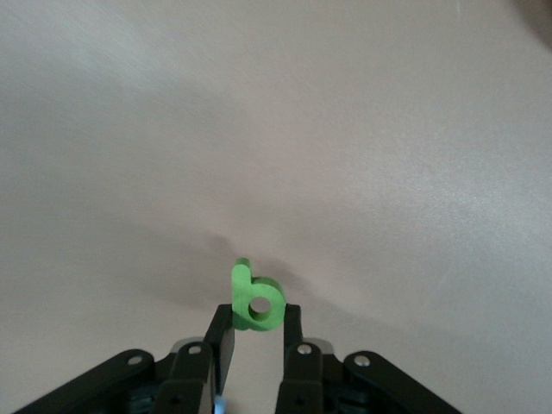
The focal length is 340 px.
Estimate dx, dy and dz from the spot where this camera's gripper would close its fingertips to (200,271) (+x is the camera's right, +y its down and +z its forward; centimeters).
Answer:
(-3.3, -2.9, 2.0)

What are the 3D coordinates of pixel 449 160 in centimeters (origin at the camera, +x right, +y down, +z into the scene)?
(8.9, -2.6, 17.2)

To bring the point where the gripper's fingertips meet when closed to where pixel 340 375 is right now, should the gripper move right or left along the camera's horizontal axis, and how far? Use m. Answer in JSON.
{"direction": "right", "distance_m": 0.031}

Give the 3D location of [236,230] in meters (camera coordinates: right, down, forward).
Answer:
(-0.022, 0.011, 0.180)

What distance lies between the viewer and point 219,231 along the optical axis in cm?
18.0

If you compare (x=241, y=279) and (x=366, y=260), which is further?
(x=366, y=260)

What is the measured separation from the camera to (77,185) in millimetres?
176

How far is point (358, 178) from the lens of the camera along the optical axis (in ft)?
0.572

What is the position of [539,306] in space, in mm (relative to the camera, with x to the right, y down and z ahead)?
(146, 54, 186)

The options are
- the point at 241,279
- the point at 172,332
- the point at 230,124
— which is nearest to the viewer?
the point at 241,279

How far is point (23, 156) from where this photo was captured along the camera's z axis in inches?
6.84

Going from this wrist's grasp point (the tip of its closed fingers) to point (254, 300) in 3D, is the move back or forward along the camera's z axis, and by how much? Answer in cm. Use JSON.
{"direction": "forward", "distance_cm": 2.2}

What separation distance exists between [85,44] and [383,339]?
8.73 inches

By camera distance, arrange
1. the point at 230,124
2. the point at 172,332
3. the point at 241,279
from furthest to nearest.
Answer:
the point at 172,332
the point at 230,124
the point at 241,279

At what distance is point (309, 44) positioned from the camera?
0.163 metres

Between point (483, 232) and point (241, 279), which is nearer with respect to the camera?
point (241, 279)

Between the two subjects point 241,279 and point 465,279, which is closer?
point 241,279

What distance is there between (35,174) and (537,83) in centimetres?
26.1

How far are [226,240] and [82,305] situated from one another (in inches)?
3.61

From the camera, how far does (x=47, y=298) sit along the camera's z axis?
0.615ft

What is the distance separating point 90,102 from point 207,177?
70mm

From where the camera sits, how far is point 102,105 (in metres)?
0.169

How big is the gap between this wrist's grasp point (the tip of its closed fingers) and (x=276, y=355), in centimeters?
3.7

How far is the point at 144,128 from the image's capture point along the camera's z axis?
17.1 centimetres

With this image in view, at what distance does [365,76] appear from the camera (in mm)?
165

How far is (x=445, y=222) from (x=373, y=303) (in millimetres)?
59

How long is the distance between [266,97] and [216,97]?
26mm
